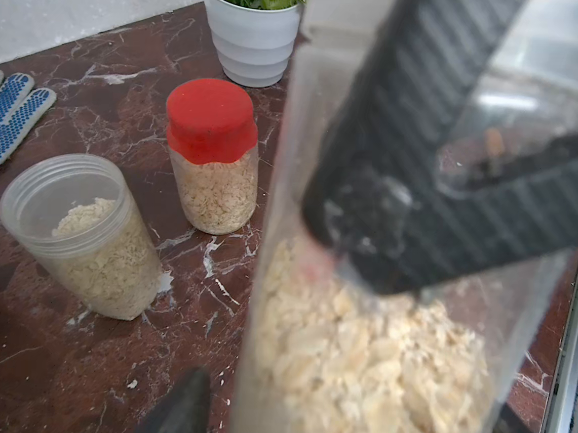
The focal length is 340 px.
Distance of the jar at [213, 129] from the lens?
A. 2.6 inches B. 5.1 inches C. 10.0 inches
C. 10.0 inches
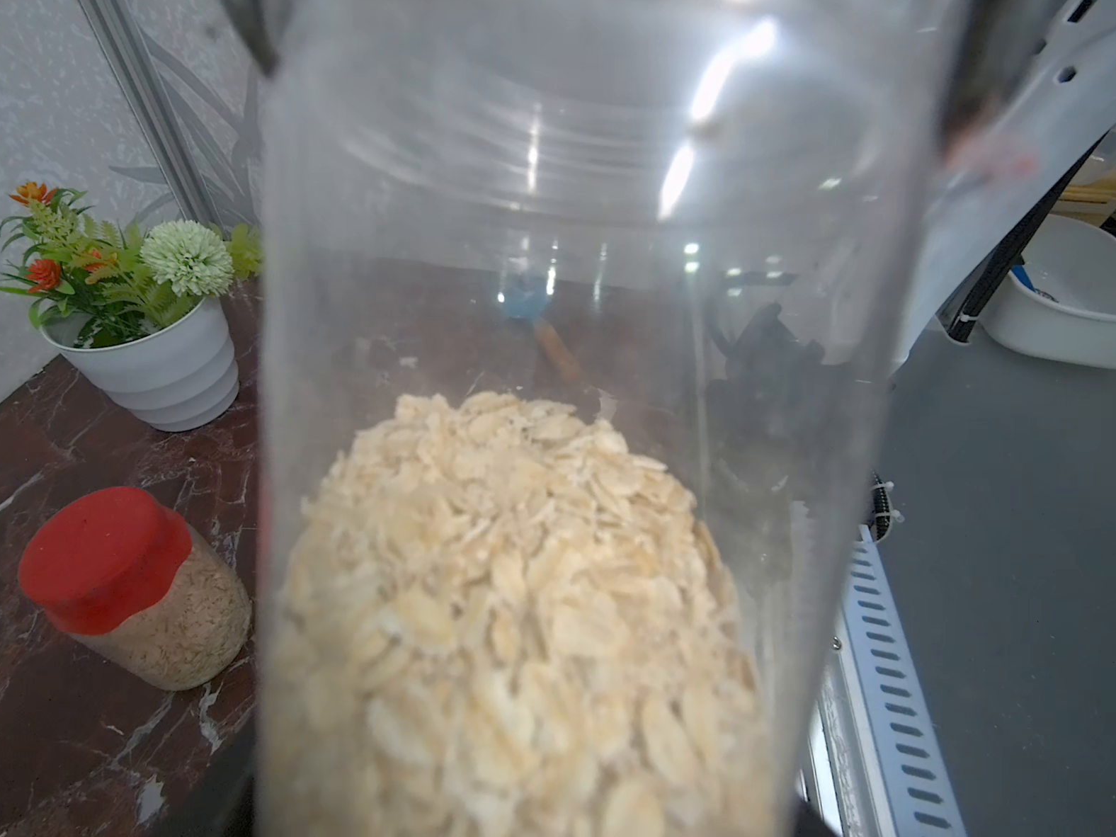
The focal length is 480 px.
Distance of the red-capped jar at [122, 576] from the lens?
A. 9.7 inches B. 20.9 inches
A. 9.7 inches
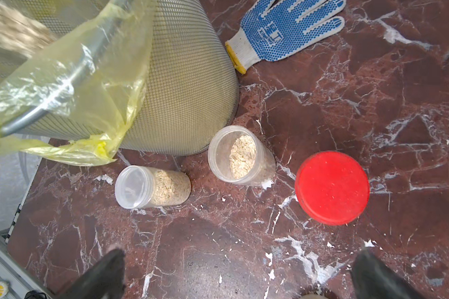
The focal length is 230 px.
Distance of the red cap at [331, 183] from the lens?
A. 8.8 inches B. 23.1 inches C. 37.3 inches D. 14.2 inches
A. 8.8 inches
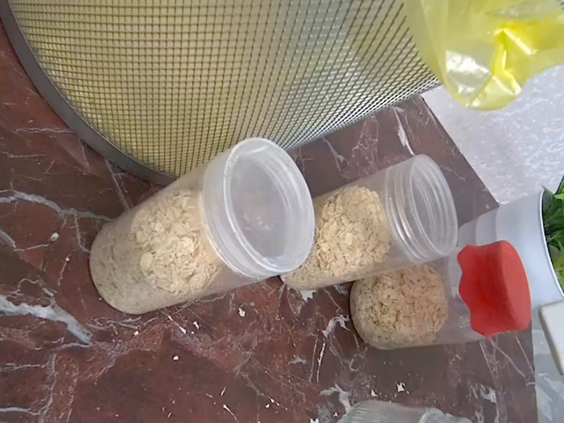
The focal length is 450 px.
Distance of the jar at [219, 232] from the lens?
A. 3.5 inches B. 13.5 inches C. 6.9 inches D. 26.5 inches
C. 6.9 inches
